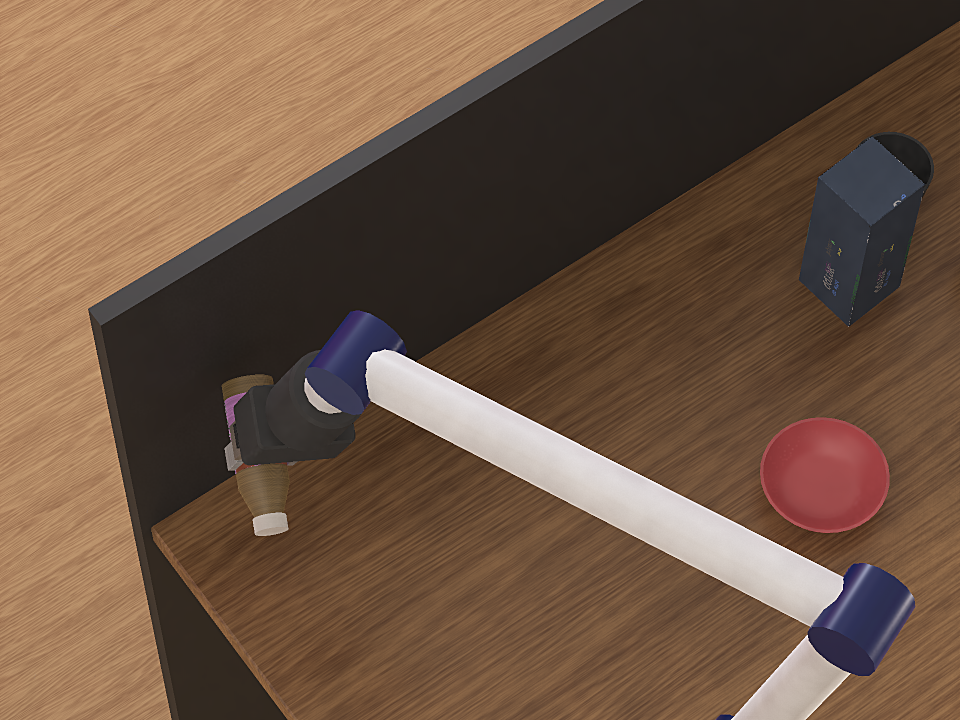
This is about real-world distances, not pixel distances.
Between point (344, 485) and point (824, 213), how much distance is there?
0.52 meters

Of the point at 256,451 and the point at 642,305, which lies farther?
the point at 642,305

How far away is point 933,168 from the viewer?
3.03m

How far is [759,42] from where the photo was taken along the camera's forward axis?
296.2 cm

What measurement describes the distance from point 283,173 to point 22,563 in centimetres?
64.6

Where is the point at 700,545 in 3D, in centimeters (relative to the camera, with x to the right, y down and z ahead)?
(16.7, 14.0, 235.1)

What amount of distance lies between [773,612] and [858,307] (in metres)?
0.33

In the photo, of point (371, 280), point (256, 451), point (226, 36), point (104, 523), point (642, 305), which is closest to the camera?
point (256, 451)

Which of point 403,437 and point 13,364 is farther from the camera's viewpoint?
point 13,364

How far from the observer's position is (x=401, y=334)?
2.95 metres

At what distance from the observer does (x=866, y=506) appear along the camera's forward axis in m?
2.93

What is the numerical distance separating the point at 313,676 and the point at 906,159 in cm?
78.3

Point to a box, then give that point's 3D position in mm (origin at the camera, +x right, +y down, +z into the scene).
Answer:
(860,230), at (355, -121, 2898)

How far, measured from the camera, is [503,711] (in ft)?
9.32

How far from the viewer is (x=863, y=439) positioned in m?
2.95

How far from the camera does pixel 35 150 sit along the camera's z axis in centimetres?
411.6

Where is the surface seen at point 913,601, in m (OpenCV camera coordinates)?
(0.323, 0.180, 2.314)

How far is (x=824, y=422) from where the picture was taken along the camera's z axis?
2.96 metres
